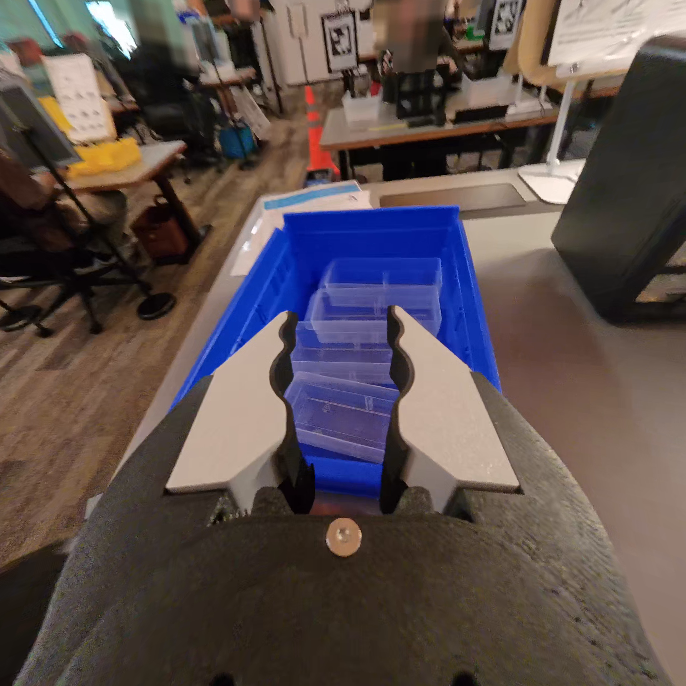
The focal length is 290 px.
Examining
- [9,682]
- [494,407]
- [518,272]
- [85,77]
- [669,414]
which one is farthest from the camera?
[85,77]

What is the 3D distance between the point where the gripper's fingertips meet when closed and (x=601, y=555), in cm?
12.3

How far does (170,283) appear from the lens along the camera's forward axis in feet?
6.786

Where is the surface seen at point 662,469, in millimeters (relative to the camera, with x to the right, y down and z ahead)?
(250, 99, 225)

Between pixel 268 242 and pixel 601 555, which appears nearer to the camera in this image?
pixel 601 555

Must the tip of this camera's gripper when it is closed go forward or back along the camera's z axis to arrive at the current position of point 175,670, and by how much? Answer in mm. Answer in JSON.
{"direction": "back", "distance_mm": 115}

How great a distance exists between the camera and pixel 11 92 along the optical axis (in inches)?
45.78

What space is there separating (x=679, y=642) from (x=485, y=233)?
1.506 feet

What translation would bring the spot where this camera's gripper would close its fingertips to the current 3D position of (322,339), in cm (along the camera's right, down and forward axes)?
(-2.5, 1.2, 18.7)

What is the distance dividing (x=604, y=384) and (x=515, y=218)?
1.054ft

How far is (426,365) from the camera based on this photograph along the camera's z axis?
96 millimetres

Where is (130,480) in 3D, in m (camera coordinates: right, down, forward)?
(-0.047, 0.030, 0.063)

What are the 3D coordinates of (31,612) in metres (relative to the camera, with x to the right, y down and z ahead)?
(-0.159, 0.138, 0.147)

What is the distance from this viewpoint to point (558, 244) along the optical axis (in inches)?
15.48

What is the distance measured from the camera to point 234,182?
10.643ft

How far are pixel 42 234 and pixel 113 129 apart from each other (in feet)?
3.365

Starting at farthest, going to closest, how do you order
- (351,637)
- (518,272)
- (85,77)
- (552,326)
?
(85,77) > (518,272) > (552,326) > (351,637)

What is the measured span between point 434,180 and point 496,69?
2244 millimetres

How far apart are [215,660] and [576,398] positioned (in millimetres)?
331

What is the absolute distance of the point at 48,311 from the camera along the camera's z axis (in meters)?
1.846

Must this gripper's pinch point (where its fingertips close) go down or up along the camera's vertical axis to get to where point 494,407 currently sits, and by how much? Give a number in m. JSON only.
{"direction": "down", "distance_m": 0.034}

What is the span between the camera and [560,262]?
0.397 m

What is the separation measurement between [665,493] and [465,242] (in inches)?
9.90

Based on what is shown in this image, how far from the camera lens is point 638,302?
1.007ft

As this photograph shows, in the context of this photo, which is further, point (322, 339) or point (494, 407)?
point (322, 339)

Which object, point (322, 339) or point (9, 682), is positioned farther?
point (322, 339)

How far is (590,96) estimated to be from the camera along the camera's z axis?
1.325 meters
